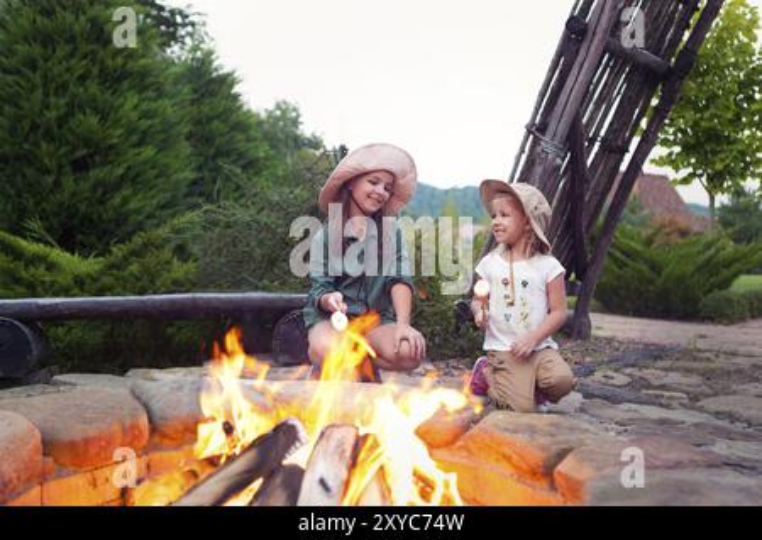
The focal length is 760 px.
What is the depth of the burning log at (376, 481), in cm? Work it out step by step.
Edge pixels: (358, 433), (378, 505)
Real size ≈ 21.4 cm
Size in the image = √((378 - 358)² + (505 - 433)²) = 75 px
Distance from the camera = focal length · real size / size in the image = 760 · 21.4 / 75 = 216.9 cm
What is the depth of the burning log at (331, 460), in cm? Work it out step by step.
Edge pixels: (341, 424), (317, 505)
Real size ≈ 23.4 cm
Size in the image = √((341 - 317)² + (505 - 424)²) = 84 px
Distance from the camera = focal length · real size / size in the image = 760 · 23.4 / 84 = 211.7 cm
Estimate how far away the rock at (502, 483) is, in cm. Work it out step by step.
Edge pixels: (432, 456), (565, 503)
Real size ≈ 42.6 cm
Size in the image = √((565 - 432)² + (503 - 456)²) = 141 px
Distance from the camera = focal length · real size / size in the image = 760 · 42.6 / 141 = 229.6 cm
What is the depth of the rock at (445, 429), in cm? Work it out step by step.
Edge pixels: (426, 445), (470, 407)
Real size ≈ 18.4 cm
Size in the image = √((470 - 426)² + (445 - 407)²) = 58 px
Distance from the camera = focal length · real size / size in the image = 760 · 18.4 / 58 = 241.1 cm
